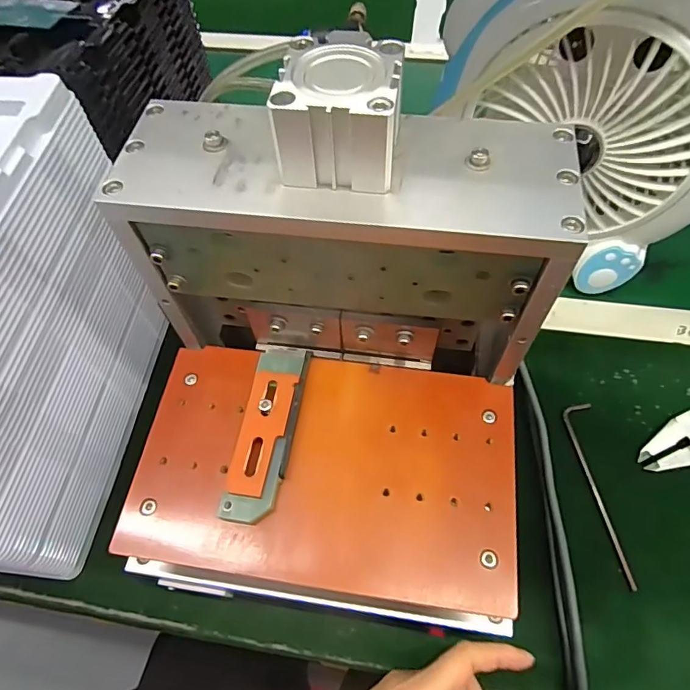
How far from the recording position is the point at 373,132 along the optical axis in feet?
0.656

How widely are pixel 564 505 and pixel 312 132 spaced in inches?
12.81

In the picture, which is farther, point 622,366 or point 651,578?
point 622,366

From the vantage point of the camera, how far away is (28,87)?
306 millimetres

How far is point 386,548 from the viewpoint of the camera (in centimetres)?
27.8

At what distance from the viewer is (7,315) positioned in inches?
11.25

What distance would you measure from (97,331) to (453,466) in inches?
10.99

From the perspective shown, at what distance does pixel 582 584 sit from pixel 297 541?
220 millimetres

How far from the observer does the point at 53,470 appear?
0.337 meters

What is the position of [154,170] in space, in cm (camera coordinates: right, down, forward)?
(-9.4, -8.7, 24.2)

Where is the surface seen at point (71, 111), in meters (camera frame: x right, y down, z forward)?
(-0.183, -0.156, 0.327)

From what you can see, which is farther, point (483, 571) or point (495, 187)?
point (483, 571)

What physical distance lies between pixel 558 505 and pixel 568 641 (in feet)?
0.296

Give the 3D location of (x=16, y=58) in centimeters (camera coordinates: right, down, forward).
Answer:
(-28.0, -24.5, 41.7)

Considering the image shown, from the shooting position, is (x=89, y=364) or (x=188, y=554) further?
(x=89, y=364)

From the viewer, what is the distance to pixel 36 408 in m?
0.316

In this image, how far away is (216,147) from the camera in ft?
0.807

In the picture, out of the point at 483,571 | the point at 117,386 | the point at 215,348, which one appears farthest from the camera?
the point at 117,386

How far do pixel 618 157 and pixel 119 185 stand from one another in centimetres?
36.8

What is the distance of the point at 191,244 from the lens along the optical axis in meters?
0.253

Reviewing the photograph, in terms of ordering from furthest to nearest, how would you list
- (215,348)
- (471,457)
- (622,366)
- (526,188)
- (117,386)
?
(622,366) > (117,386) > (215,348) > (471,457) > (526,188)

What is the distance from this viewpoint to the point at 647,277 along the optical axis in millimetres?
499

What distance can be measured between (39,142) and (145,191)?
12.4cm
